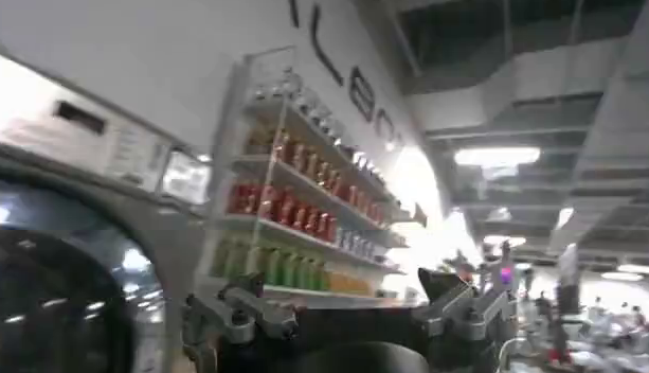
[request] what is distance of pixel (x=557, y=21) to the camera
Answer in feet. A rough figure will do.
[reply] The distance between the lens and pixel (x=557, y=21) is 13 ft.
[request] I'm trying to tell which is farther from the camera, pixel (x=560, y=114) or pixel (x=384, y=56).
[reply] Checking pixel (x=560, y=114) against pixel (x=384, y=56), the farther from the camera turns out to be pixel (x=560, y=114).
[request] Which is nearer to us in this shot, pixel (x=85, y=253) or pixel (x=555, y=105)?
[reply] Between pixel (x=85, y=253) and pixel (x=555, y=105), the one that comes first in depth is pixel (x=85, y=253).
